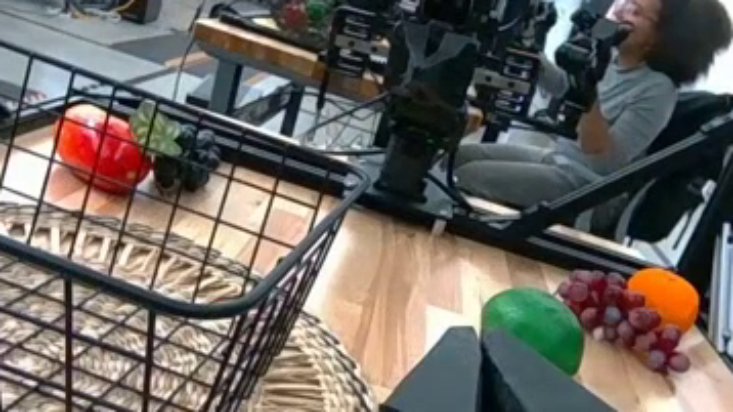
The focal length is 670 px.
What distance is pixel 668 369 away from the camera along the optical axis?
1.828 ft

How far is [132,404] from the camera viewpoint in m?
0.351

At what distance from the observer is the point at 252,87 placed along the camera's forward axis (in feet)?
7.361

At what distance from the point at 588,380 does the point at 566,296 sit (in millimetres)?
120

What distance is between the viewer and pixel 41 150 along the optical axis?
62.8 centimetres

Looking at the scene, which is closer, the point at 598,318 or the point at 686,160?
the point at 598,318

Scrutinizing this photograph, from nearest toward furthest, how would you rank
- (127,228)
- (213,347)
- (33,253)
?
(33,253) < (213,347) < (127,228)

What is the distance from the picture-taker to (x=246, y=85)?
7.213 ft

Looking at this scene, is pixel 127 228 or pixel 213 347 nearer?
pixel 213 347

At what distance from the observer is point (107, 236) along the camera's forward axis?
514 mm

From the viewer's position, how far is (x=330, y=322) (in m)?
0.490

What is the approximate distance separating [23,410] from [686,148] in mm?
655

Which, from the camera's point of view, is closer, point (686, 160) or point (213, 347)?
point (213, 347)

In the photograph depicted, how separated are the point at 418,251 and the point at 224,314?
46.1 centimetres

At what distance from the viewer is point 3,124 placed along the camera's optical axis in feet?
2.040

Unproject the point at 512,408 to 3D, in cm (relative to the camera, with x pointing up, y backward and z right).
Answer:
(-2.4, -7.7, 1.8)

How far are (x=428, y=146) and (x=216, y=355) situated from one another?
15.69 inches

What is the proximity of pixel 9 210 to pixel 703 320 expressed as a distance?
0.683 metres

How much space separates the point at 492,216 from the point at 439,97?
18.0 centimetres

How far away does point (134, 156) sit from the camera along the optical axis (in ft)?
1.944

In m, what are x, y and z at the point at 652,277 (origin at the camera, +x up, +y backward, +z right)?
(-0.068, -0.603, 0.271)

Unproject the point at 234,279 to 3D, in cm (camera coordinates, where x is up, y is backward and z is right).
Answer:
(-5.6, -50.6, -9.8)

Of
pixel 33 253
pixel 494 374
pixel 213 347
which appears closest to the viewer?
pixel 494 374
